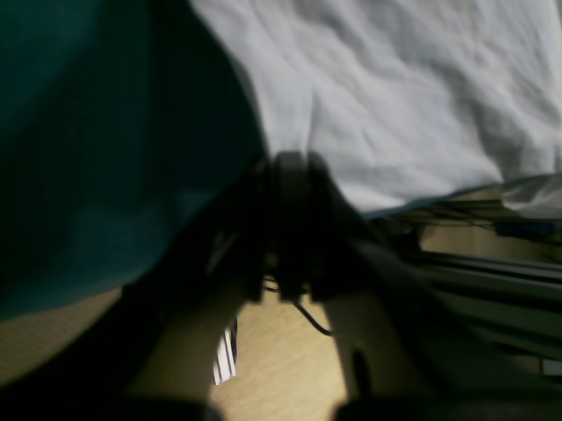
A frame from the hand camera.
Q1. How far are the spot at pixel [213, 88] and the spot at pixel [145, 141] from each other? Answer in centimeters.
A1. 3.3 cm.

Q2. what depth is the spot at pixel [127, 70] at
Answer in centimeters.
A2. 11.8 cm.

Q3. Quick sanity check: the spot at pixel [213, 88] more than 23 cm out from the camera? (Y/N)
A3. N.

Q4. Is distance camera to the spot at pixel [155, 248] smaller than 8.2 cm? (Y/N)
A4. N.

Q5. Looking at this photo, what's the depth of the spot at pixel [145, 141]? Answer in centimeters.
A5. 12.3 cm.

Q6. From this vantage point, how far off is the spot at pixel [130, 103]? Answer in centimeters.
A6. 12.0 cm.

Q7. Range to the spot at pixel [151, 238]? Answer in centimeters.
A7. 12.7 cm.

